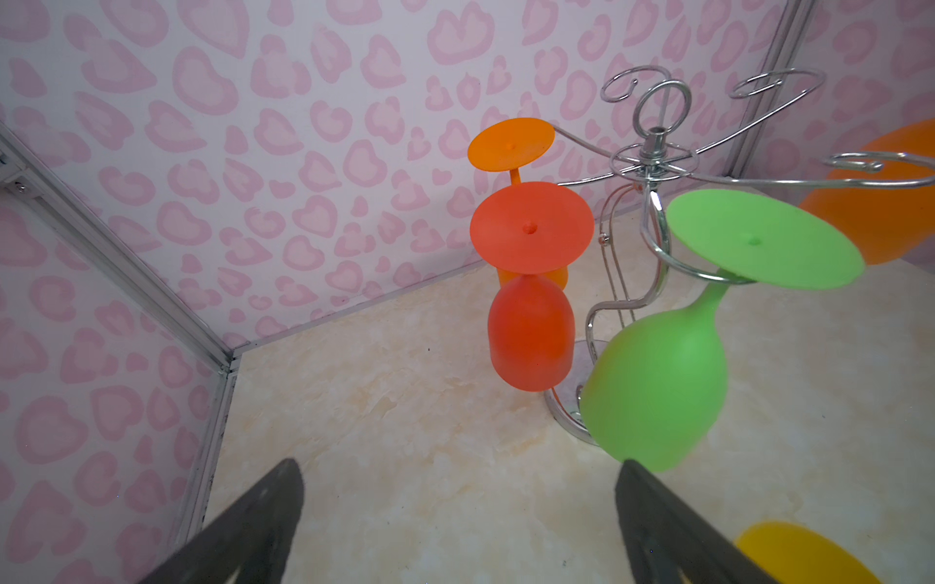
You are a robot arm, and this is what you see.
Need to align with the rack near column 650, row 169: what's my horizontal and vertical correction? A rough figure will do.
Move the gripper 0.14 m to the right and 0.06 m up.
What's the z-distance of the rack from the camera? A rough figure will do.
Approximately 0.23 m.
